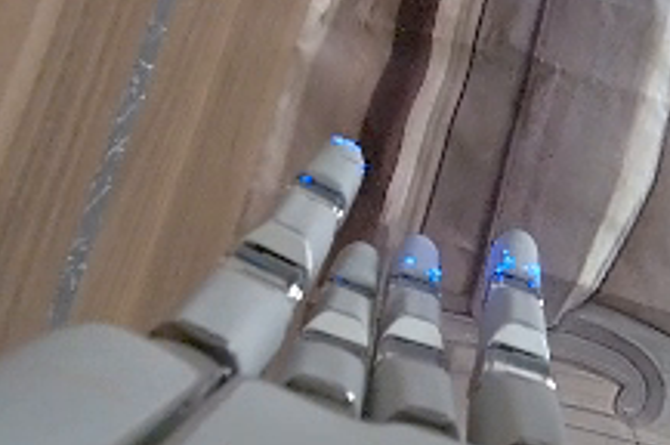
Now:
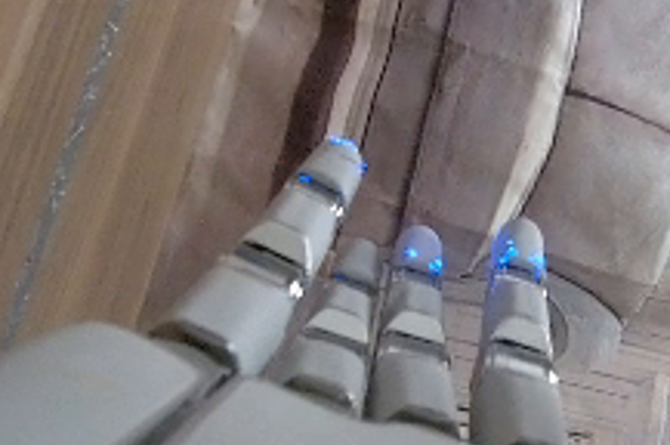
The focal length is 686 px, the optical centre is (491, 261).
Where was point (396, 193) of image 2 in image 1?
[474, 235]
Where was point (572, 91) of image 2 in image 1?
out of view
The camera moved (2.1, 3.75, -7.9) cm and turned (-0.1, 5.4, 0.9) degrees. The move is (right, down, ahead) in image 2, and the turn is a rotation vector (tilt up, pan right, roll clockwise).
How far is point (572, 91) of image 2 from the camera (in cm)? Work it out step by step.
Match in image 1: out of view, so can't triangulate
Depth ≈ 64.6 cm
